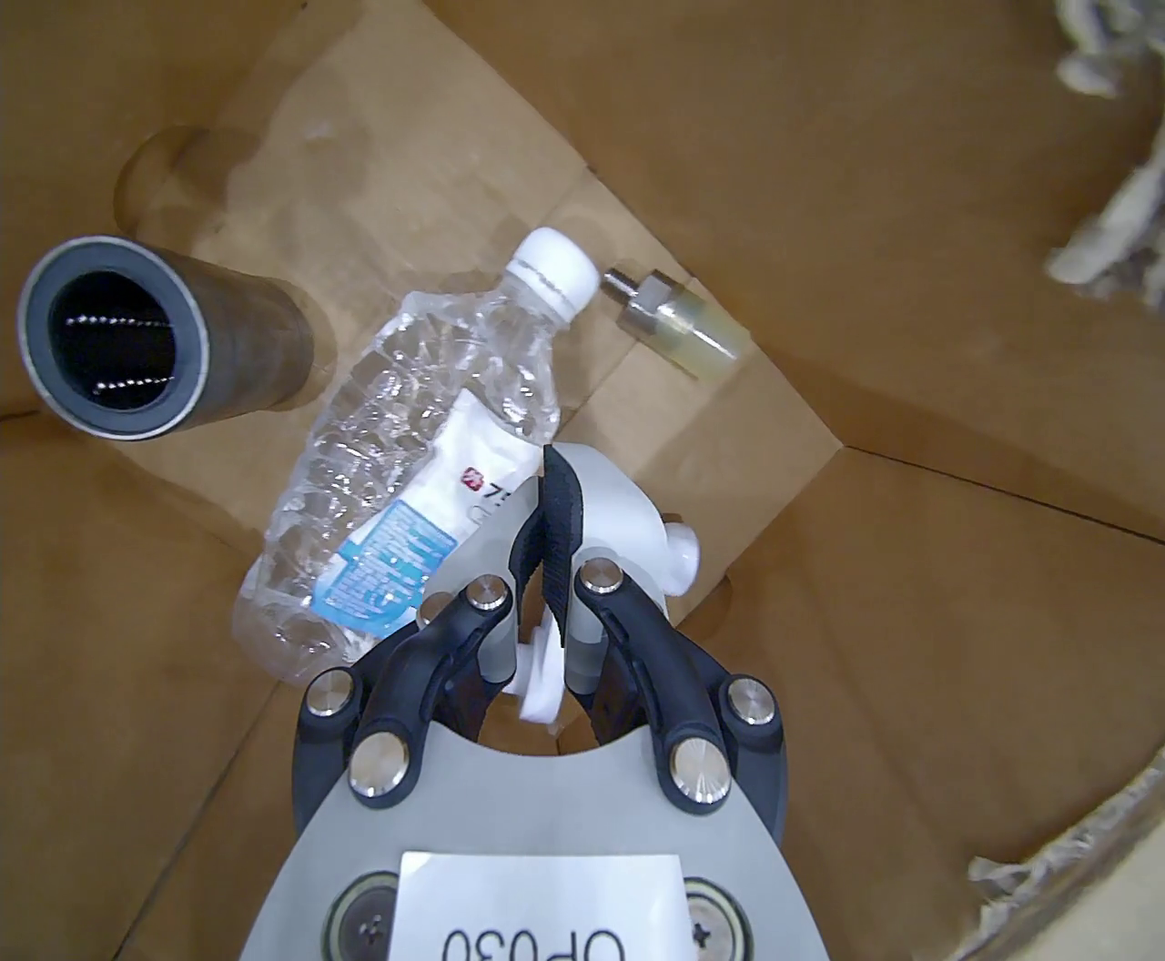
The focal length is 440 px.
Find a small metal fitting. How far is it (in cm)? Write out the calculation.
Position in the image: (677, 324)
Endpoints: (605, 273), (734, 361)
Span in the image = sqrt((734 - 605)**2 + (361 - 273)**2) = 156 px
Actual span ~ 6.2 cm
Distance = focal length * actual span / span in the image = 440 * 6.2 / 156 = 17.5 cm
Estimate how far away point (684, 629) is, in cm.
22.1
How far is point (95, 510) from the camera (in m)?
0.157
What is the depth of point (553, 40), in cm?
11.9
